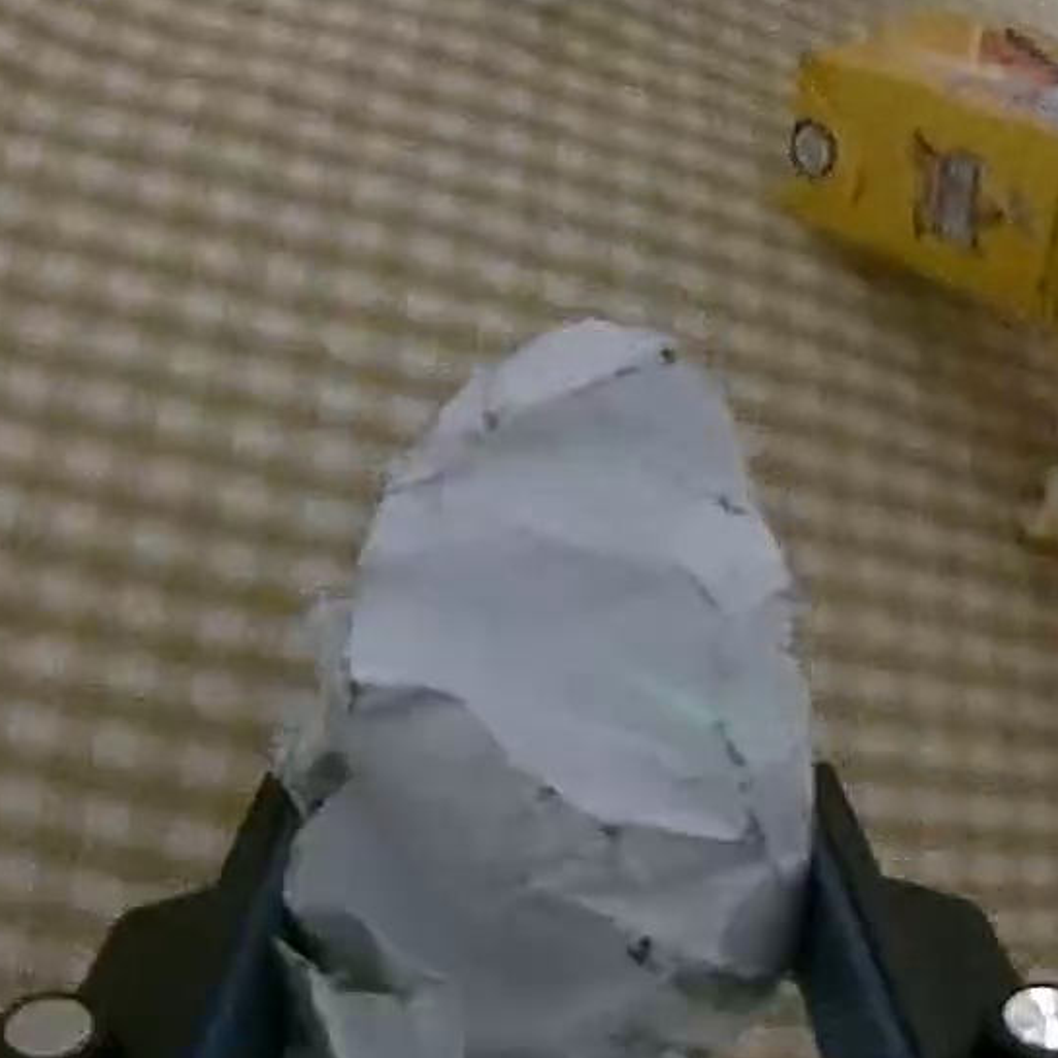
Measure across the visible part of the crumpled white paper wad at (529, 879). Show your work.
Physical span ≈ 4.5 cm
Edges: (293, 846), (799, 918)
Span in pixels = √((799 − 293)² + (918 − 846)²) = 511 px
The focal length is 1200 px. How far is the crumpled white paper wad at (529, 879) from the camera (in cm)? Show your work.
Distance from the camera = focal length × physical span ÷ span in pixels = 1200 × 4.5 ÷ 511 = 10.6 cm
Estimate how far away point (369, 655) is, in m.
0.101
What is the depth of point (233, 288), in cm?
18.6
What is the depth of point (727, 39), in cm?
25.1
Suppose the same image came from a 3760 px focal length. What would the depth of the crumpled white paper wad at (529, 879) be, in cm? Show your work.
Distance from the camera = focal length × physical span ÷ span in pixels = 3760 × 4.5 ÷ 511 = 33.1 cm
